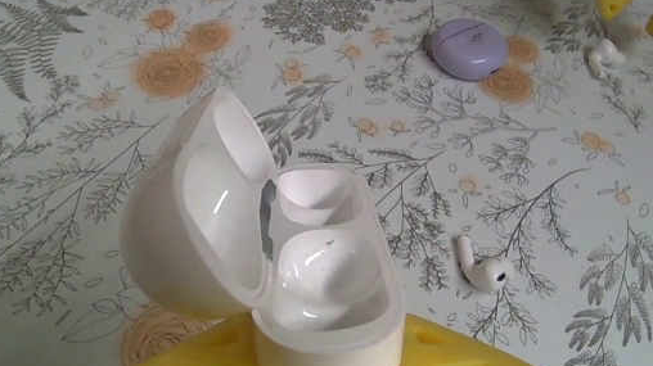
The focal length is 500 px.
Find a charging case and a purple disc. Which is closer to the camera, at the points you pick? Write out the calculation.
Charging case: pixel (315, 299), depth: about 7.2 cm
Purple disc: pixel (472, 50), depth: about 32.3 cm
Compare the depths: 7.2 < 32.3
Closer to the camera: charging case
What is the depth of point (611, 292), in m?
0.244
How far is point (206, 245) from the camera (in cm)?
6.5
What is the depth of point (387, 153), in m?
0.289
